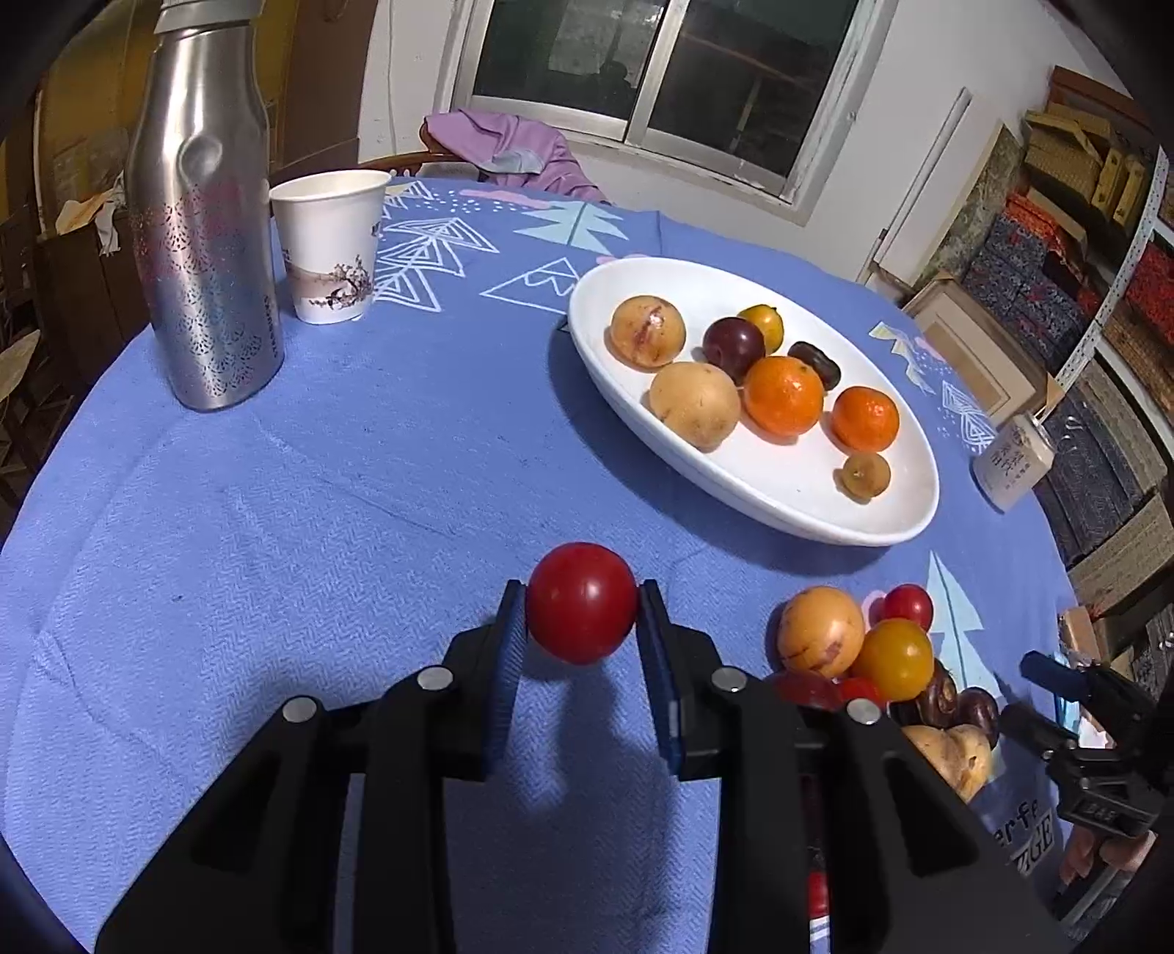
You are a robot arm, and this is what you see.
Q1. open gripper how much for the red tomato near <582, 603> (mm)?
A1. about 31 millimeters

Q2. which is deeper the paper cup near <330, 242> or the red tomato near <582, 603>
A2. the paper cup

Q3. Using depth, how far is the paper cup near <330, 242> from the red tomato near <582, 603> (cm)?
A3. about 22.5 centimeters

